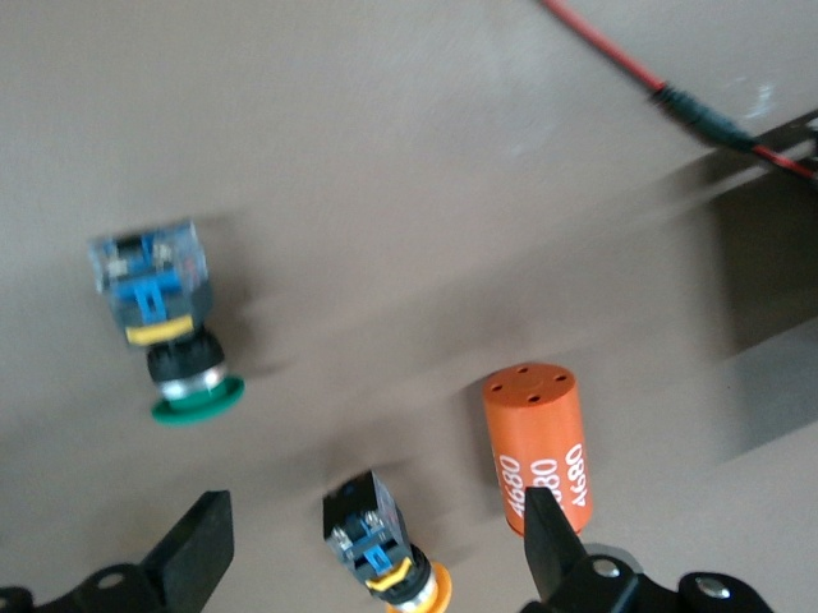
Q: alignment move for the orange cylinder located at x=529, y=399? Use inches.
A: right 2.5; up 0.6
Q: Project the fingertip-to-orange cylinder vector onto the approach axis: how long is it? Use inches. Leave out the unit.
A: 2.6
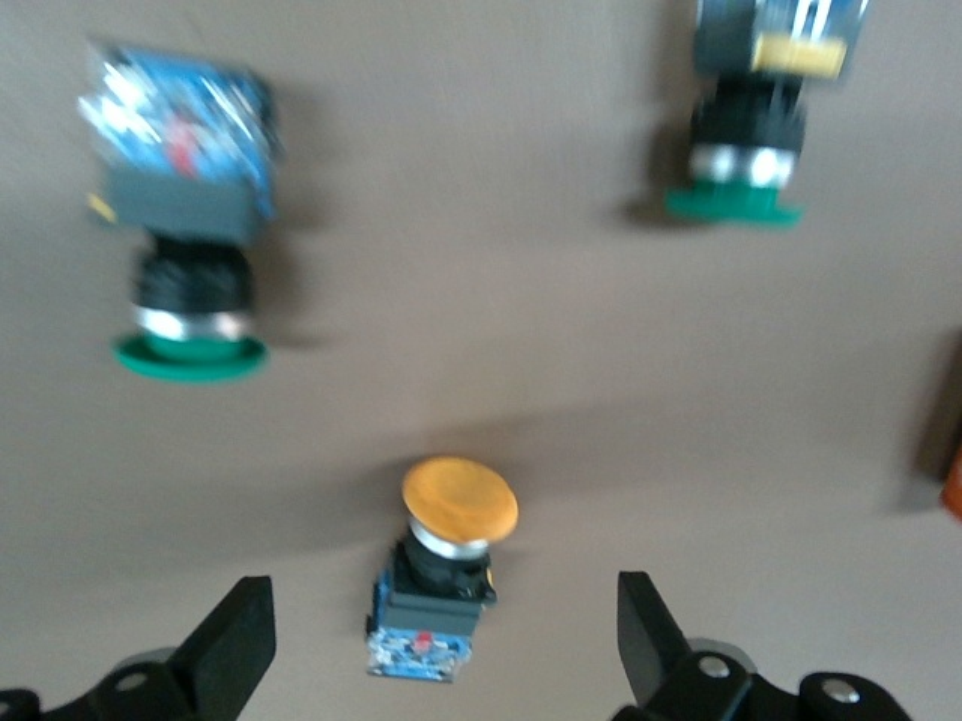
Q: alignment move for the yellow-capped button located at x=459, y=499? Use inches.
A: right 0.1; up 0.7
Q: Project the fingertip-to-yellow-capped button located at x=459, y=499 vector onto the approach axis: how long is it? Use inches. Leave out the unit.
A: 1.0
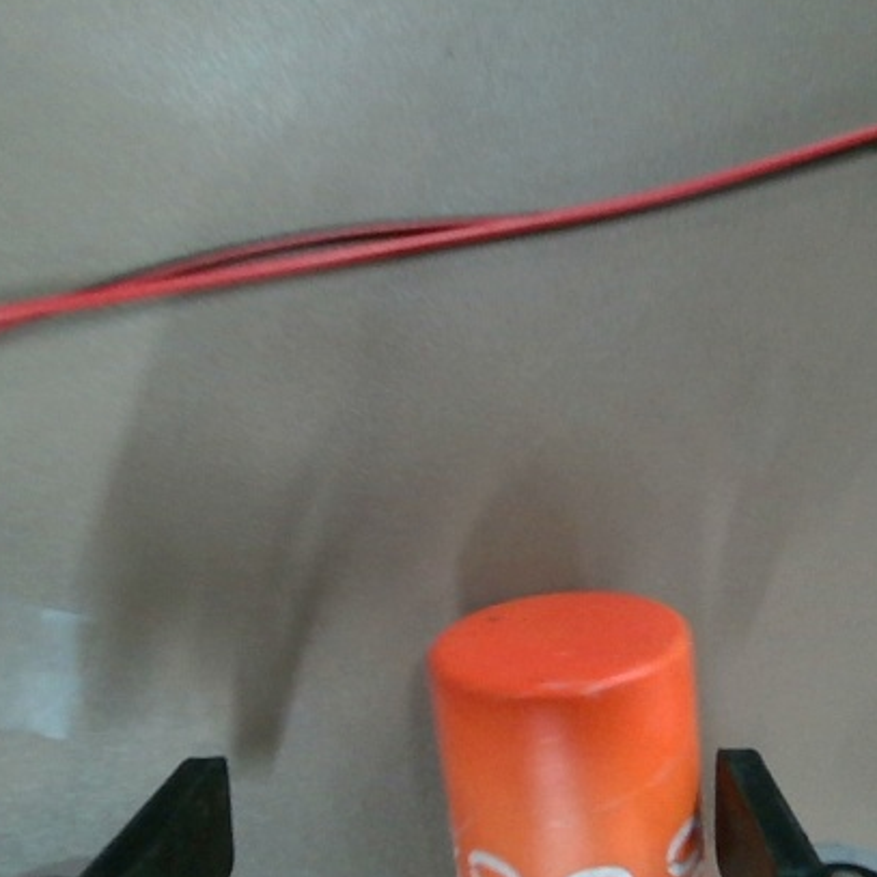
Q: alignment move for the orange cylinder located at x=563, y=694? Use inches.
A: right 0.6; up 1.2
